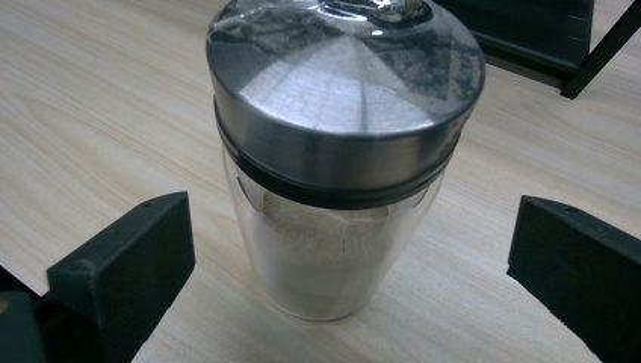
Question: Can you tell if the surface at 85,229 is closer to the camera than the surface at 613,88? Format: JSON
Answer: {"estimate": true}

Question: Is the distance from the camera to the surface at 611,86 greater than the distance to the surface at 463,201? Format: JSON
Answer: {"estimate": true}

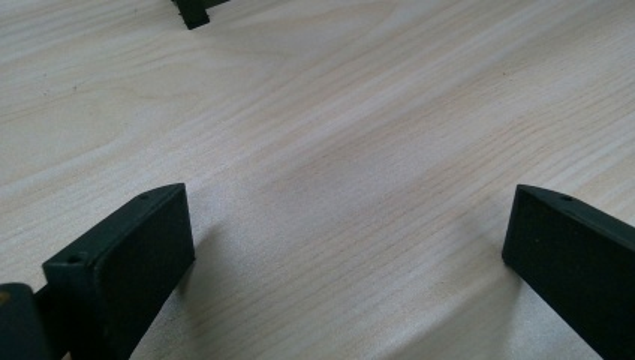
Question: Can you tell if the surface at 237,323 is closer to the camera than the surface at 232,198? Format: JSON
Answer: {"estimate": true}

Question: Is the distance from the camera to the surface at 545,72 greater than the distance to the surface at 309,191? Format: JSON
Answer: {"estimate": true}

